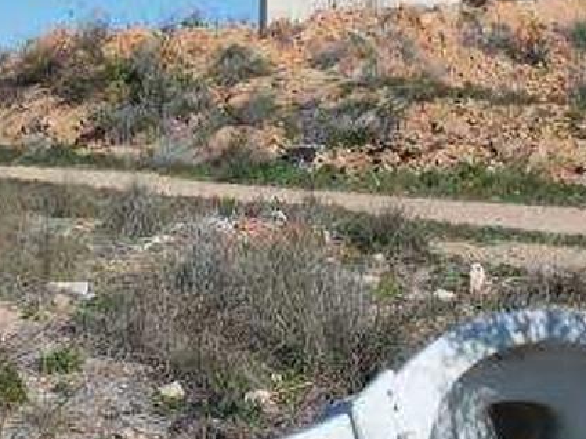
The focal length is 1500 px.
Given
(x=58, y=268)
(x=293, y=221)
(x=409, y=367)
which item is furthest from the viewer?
(x=293, y=221)

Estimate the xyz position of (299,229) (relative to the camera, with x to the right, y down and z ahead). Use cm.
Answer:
(4, 7, 960)

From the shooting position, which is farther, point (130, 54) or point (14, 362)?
point (130, 54)

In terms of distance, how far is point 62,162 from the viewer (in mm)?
22501

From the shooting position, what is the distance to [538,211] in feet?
51.3

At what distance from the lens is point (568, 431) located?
523cm

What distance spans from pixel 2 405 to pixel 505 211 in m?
9.74

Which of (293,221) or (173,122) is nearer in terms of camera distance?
(293,221)

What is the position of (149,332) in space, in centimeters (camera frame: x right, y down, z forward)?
(-70, 55, 735)

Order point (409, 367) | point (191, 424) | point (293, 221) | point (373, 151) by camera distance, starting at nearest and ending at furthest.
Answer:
point (409, 367), point (191, 424), point (293, 221), point (373, 151)

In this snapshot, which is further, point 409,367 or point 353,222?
point 353,222

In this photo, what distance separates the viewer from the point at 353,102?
76.8 ft

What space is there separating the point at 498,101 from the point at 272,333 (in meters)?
16.5

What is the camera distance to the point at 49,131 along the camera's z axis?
26.7m

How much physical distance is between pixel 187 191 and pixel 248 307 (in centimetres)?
942

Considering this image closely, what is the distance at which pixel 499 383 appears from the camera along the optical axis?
518 cm

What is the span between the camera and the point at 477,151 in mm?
21288

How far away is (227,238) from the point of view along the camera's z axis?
897cm

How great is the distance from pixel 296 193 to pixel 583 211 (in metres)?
3.30

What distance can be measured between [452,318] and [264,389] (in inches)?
58.2

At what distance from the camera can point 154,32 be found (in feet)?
98.6

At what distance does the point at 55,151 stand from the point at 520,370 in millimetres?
19561

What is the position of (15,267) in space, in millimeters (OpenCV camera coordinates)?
(-1694, 290, 9247)
